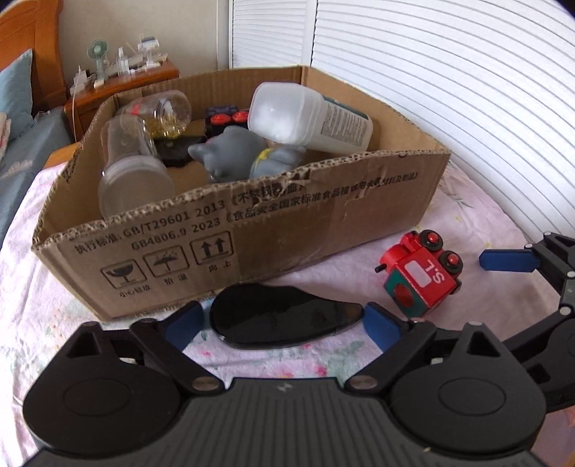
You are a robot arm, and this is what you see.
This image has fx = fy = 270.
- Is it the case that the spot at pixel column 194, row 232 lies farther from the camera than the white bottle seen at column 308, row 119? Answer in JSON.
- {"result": false}
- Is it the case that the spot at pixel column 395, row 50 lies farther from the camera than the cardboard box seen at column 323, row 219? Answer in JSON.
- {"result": true}
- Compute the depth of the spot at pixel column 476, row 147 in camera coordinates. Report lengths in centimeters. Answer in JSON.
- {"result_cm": 34.6}
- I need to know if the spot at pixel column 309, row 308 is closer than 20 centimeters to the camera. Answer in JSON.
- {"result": true}
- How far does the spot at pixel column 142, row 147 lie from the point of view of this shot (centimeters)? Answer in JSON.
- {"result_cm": 15.7}
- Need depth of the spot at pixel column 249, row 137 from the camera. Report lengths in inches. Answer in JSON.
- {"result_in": 6.9}
